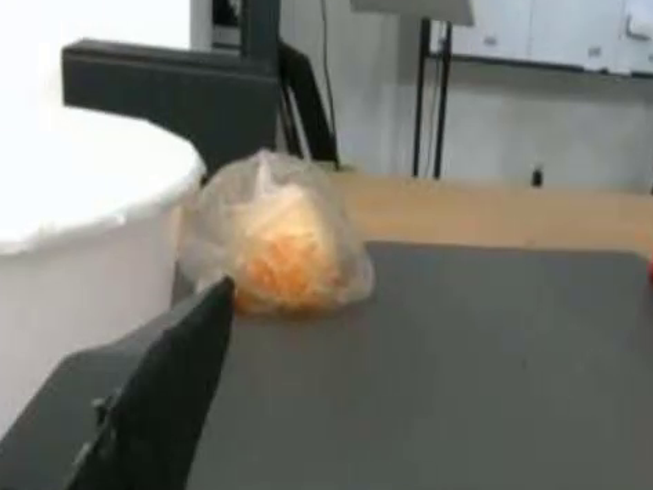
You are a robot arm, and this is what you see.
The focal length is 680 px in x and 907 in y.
Am I right that the spot at pixel 111,47 is closer to the camera than the spot at pixel 460,122, or not?
Yes
Tell me if the spot at pixel 399,199 is beyond 100 cm from the camera.
No
Depth reading at the spot at pixel 0,475?
9 cm
camera to the spot at pixel 472,442 distance pls
34 cm
checking depth order, the spot at pixel 126,28 or the spot at pixel 388,72 nearer the camera?
The spot at pixel 126,28
